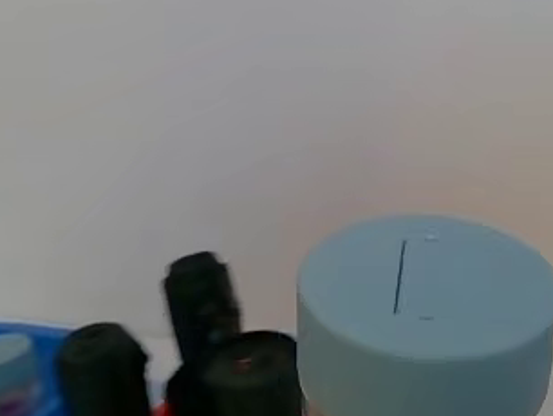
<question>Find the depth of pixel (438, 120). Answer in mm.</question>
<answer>~487 mm</answer>
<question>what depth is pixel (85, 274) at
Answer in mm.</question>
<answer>~717 mm</answer>
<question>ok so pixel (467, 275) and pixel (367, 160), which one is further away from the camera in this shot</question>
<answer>pixel (367, 160)</answer>
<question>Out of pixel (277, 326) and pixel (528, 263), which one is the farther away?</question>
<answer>pixel (277, 326)</answer>
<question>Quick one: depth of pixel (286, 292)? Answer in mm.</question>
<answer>~609 mm</answer>
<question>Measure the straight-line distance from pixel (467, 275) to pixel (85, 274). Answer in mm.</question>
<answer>~637 mm</answer>
